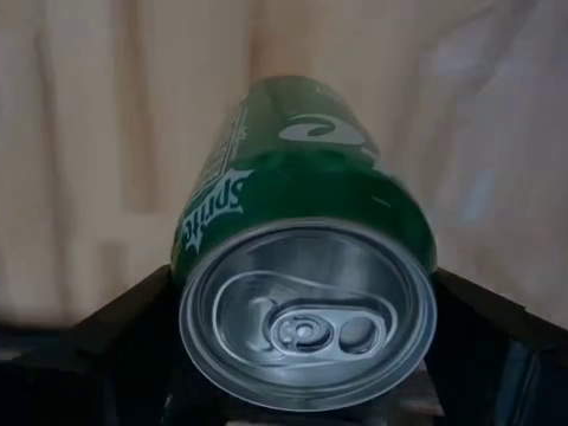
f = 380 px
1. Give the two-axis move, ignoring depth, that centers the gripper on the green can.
right 1 mm; up 27 mm
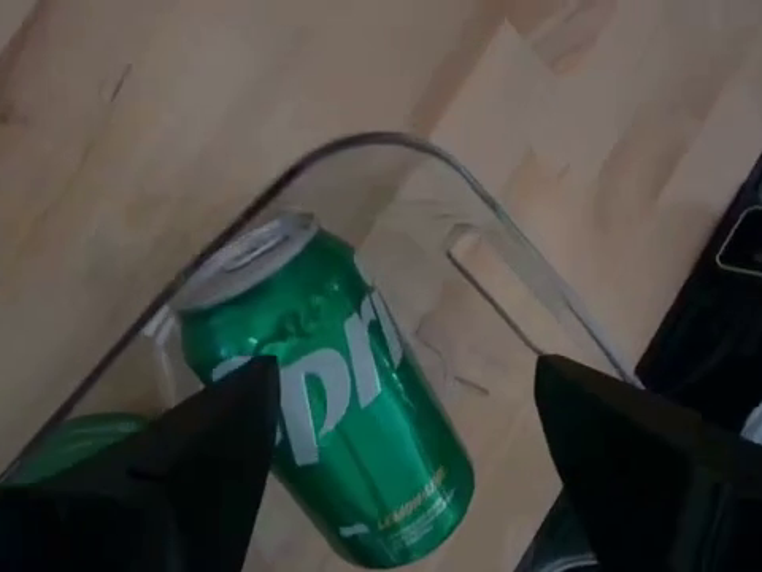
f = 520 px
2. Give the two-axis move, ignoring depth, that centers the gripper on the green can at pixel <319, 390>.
left 20 mm; down 19 mm
